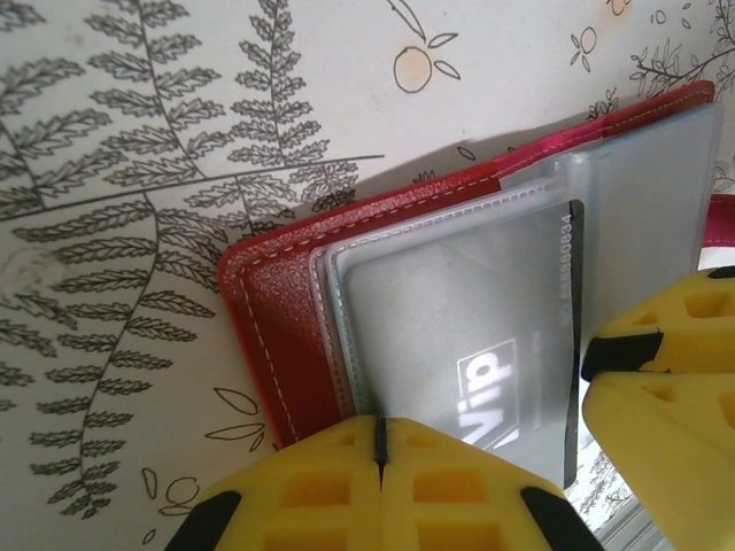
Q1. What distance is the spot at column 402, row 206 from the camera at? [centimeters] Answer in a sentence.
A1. The camera sees the spot at column 402, row 206 at a depth of 8.4 centimeters.

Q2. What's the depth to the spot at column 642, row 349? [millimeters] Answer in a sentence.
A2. From the viewpoint of this photo, the spot at column 642, row 349 is 106 millimeters away.

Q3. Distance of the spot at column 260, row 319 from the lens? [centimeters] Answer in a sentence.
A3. Looking through the camera, the spot at column 260, row 319 is about 7.5 centimeters away.

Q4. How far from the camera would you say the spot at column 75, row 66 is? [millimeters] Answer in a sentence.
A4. The spot at column 75, row 66 has a depth from the camera of 55 millimeters.

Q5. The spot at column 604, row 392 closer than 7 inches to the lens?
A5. yes

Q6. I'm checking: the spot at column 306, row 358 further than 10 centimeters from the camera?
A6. no

